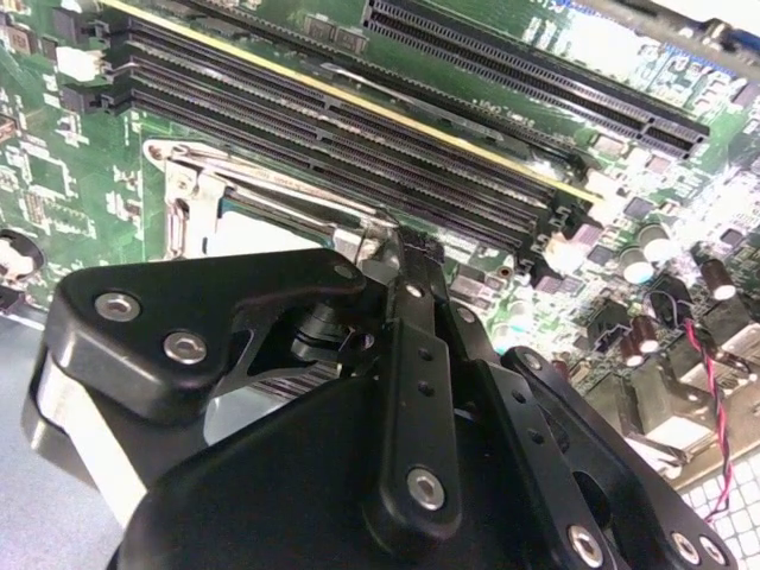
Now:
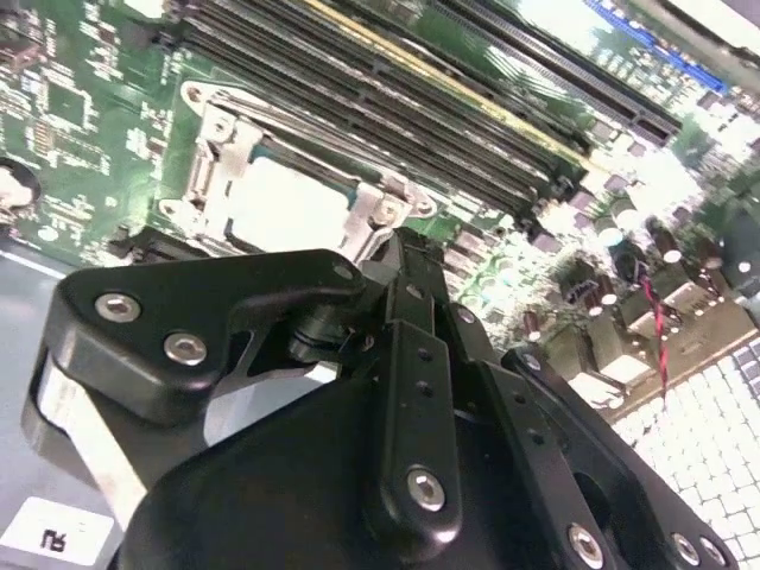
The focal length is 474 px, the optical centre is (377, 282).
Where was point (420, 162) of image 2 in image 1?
[397, 202]
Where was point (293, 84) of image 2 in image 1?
[248, 132]
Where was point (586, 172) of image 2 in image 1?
[590, 199]
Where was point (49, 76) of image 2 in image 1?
[27, 149]
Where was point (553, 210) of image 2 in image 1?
[557, 247]
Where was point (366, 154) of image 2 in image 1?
[337, 199]
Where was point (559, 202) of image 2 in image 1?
[565, 236]
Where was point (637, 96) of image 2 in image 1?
[644, 101]
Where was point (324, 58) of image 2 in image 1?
[276, 100]
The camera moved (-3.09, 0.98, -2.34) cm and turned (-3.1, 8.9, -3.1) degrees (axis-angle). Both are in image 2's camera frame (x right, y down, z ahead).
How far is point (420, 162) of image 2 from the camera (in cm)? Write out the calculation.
In image 1: (397, 202)
Lens distortion: small
Corrected for the turn = (397, 202) rotated by (3.1, -8.9, 3.1) degrees = (328, 174)
Shift in x = 328 - 420 = -92 px
Pixels from centre = 328 - 377 = -49 px
Depth = (focal length × move right - pixels from centre × move ahead) / shift = (474 × (-3.09) - (-49) × (-2.34)) / (-92) = (-1464.66 - 114.66) / (-92) = -1579.32 / (-92) = 17.2 cm
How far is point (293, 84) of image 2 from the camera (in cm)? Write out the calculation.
In image 1: (248, 132)
Lens distortion: small
Corrected for the turn = (248, 132) rotated by (3.1, -8.9, 3.1) degrees = (171, 84)
Shift in x = 171 - 293 = -122 px
Pixels from centre = 171 - 377 = -206 px
Depth = (focal length × move right - pixels from centre × move ahead) / shift = (474 × (-3.09) - (-206) × (-2.34)) / (-122) = (-1464.66 - 482.04) / (-122) = -1946.7 / (-122) = 16.0 cm
